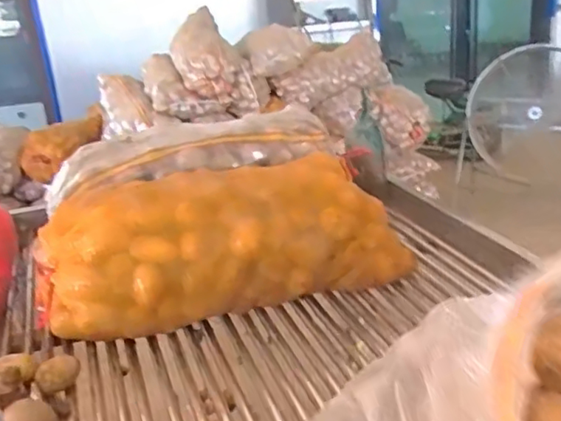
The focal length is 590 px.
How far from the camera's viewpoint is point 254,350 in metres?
1.07

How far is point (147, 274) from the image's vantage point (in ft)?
3.38

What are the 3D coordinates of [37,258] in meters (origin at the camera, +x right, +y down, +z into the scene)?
(-0.447, 0.088, 1.109)

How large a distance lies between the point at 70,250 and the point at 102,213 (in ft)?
0.28

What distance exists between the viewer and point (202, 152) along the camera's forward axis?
136.1 cm

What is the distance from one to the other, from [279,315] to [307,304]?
0.06 meters

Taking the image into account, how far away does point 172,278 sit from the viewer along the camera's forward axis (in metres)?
1.04

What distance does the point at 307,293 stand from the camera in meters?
1.12

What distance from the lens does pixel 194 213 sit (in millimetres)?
1035

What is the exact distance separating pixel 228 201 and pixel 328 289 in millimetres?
265

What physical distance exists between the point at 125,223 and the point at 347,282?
0.43 m

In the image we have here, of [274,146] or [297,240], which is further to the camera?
[274,146]

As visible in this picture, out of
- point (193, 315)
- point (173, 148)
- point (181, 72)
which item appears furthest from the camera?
point (181, 72)

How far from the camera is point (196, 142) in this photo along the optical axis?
1370 millimetres

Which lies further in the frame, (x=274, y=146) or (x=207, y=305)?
(x=274, y=146)

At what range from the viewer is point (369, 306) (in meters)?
1.14

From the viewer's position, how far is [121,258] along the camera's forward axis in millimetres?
999

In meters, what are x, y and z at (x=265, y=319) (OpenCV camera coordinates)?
(-0.028, 0.203, 1.103)

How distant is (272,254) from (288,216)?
0.08 meters

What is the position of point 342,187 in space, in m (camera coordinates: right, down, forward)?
(0.122, -0.044, 1.145)

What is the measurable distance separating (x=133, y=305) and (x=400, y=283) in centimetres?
52.2

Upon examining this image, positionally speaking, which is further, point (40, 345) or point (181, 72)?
point (181, 72)

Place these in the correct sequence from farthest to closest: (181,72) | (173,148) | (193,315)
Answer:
(181,72)
(173,148)
(193,315)
